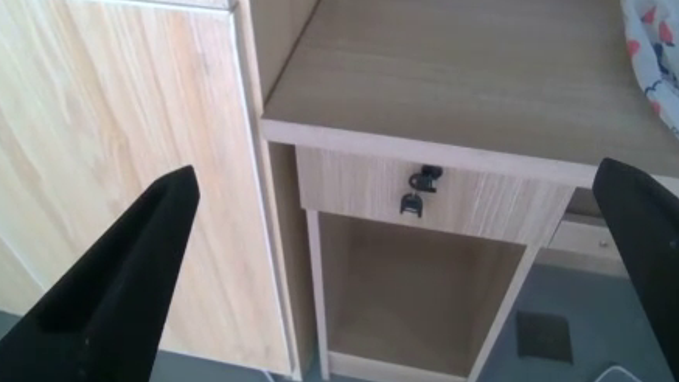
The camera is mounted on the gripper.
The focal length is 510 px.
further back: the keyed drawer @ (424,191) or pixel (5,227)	pixel (5,227)
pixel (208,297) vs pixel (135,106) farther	pixel (208,297)
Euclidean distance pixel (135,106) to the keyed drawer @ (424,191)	30 cm
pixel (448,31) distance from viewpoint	60 cm
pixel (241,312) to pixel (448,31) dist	50 cm
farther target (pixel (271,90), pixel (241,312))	pixel (241,312)
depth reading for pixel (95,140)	56 cm
